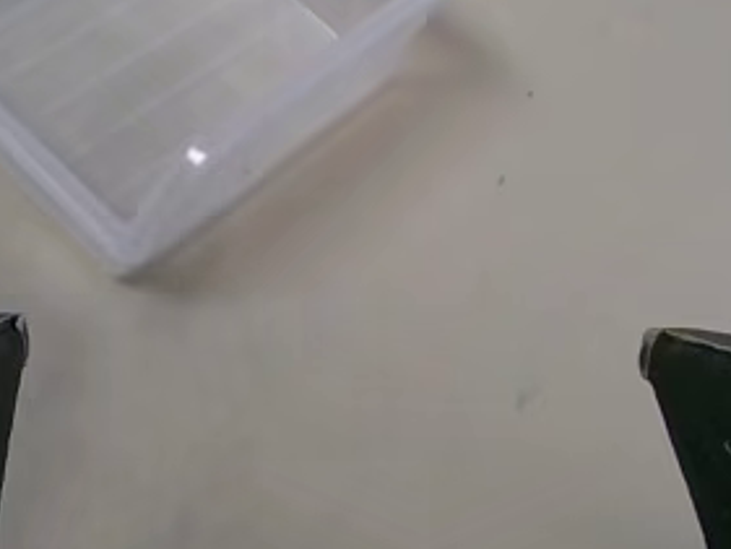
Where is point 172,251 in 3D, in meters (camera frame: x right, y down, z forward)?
(-0.042, -0.005, 0.218)

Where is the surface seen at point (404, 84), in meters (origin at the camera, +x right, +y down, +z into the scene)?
(0.009, -0.048, 0.263)

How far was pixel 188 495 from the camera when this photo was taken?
0.19m

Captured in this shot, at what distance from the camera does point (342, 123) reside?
251 mm

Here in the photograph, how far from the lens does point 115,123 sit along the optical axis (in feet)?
0.76

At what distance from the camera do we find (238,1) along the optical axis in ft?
0.86

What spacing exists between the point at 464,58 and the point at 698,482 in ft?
0.63

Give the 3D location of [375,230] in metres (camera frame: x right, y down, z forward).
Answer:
(0.002, -0.010, 0.237)

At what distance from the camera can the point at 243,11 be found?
0.855 ft

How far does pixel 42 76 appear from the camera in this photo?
23.0cm

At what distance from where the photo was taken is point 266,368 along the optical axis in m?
0.21

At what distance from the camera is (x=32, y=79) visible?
0.752 feet

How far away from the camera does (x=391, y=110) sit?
10.15 inches

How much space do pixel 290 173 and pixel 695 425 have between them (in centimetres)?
15.3
